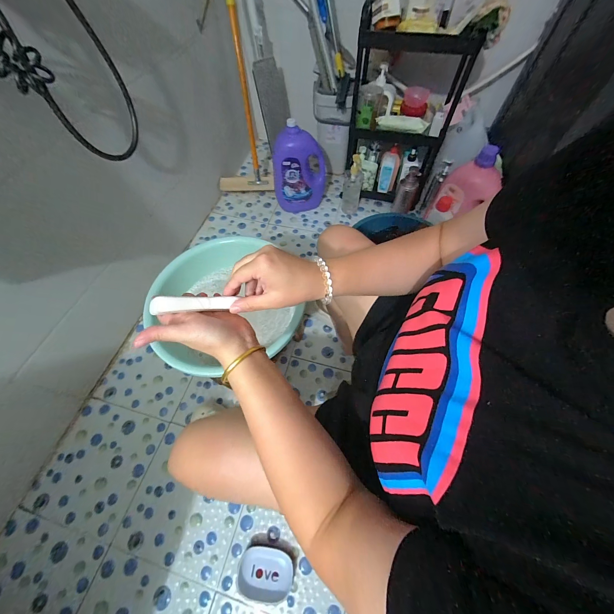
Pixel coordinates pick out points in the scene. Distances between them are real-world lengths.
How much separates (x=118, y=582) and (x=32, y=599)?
20.8 centimetres

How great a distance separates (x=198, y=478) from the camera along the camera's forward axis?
0.349 m

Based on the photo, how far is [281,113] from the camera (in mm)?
1270

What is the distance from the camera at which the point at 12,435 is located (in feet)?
2.295

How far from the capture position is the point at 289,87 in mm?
1198

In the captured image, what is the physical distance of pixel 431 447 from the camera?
16.4 centimetres

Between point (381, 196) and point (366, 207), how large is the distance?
0.095 m

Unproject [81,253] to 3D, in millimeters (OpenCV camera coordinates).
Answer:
(-648, -155, 743)

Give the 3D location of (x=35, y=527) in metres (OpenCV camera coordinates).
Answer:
(-0.724, 0.588, 0.689)

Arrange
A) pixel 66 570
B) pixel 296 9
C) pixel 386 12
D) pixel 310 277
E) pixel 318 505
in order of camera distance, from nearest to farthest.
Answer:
pixel 318 505 → pixel 310 277 → pixel 66 570 → pixel 386 12 → pixel 296 9

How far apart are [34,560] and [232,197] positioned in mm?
1387

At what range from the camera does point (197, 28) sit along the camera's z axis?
0.968 metres

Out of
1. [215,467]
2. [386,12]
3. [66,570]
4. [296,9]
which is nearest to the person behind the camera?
[215,467]

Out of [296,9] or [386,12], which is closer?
[386,12]

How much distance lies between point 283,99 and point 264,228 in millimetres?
629

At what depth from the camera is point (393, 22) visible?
75.6cm

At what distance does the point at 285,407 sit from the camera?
0.883ft

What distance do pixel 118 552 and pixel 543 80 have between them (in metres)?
1.819

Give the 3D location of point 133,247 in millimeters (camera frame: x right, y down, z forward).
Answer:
(-597, -203, 886)

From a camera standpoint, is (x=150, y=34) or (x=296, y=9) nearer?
(x=150, y=34)

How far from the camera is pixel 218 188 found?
129.3 centimetres

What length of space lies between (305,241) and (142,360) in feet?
2.552

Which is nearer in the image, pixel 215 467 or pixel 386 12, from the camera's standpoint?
pixel 215 467
